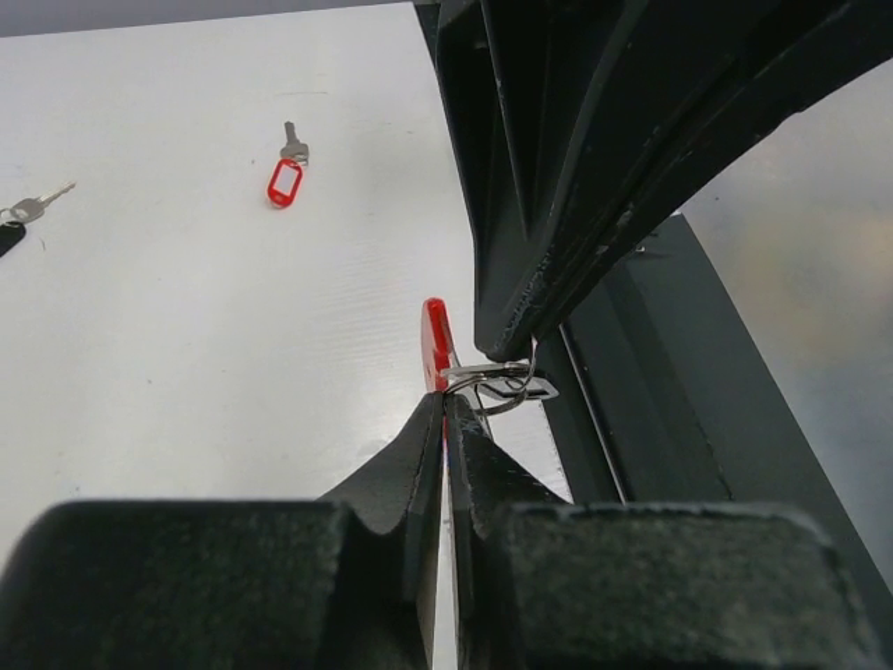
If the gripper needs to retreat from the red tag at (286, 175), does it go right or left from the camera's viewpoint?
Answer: right
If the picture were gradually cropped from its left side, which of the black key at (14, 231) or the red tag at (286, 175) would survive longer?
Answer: the red tag
